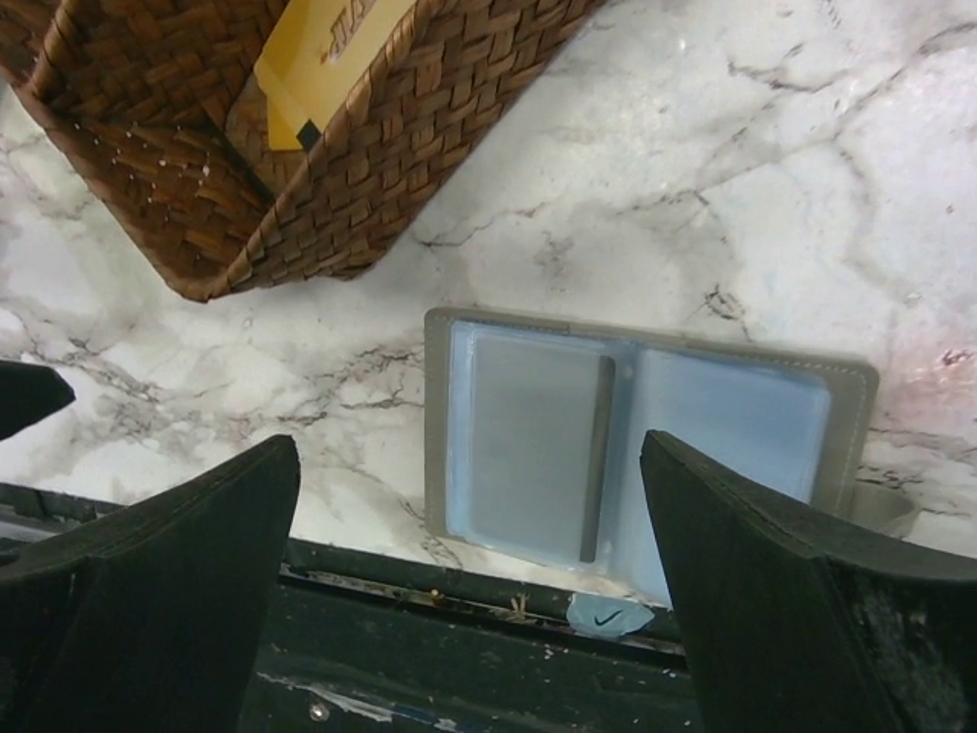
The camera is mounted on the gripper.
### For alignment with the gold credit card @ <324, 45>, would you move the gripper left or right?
left

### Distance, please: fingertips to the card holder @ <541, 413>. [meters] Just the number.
0.081

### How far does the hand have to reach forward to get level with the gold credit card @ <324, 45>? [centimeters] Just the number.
15.7

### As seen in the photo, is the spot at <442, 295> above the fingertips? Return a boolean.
True

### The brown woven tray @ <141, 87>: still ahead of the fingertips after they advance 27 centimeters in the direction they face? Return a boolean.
False

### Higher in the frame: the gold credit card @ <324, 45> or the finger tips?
The gold credit card @ <324, 45>

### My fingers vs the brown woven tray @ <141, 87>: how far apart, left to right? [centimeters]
left by 12.0

